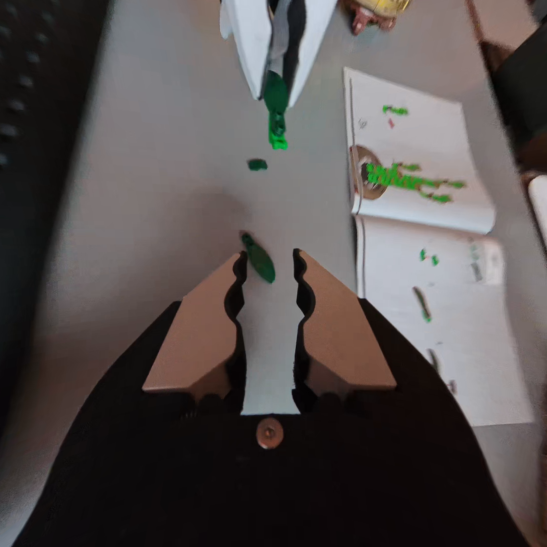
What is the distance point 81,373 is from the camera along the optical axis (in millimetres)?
148

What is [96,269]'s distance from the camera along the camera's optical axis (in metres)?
0.164

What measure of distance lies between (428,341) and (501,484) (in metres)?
0.128

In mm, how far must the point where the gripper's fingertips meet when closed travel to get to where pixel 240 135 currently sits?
141

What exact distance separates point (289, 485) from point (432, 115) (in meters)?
0.408

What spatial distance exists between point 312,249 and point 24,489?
24.1 centimetres

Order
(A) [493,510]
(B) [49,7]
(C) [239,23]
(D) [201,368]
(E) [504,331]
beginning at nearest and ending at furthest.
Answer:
(A) [493,510] → (D) [201,368] → (C) [239,23] → (B) [49,7] → (E) [504,331]

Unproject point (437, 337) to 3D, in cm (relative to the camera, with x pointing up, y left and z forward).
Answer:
(-6.0, -15.5, 21.7)

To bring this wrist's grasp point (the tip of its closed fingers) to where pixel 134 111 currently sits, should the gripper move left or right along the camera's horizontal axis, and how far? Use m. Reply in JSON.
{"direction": "left", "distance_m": 0.120}

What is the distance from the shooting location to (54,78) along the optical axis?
0.169 metres

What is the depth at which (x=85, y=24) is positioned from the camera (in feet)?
0.622

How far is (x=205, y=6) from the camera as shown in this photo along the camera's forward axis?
0.249m

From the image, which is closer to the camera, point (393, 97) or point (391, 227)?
point (391, 227)

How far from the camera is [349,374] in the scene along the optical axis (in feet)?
0.217

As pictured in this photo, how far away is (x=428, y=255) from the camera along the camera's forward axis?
232 mm

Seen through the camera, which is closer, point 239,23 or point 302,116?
point 239,23

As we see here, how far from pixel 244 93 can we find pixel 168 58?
7.6cm

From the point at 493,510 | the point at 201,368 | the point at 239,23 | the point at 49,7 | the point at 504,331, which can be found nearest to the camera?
the point at 493,510

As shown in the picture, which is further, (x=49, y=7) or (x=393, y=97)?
(x=393, y=97)

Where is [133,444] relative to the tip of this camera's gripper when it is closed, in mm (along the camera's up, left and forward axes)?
(-52, 30, -102)

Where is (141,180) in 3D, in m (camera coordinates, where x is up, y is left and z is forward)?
(0.076, 0.108, 0.187)

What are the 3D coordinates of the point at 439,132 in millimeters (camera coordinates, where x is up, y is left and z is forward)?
(180, -212, 293)

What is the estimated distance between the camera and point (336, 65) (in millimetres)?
278

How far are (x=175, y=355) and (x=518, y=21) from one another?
780 mm

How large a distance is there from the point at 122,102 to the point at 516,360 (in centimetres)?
44.6

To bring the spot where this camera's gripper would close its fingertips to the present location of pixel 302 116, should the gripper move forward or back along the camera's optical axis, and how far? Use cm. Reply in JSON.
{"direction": "forward", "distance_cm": 9.2}

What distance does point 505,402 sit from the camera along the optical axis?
0.216 metres
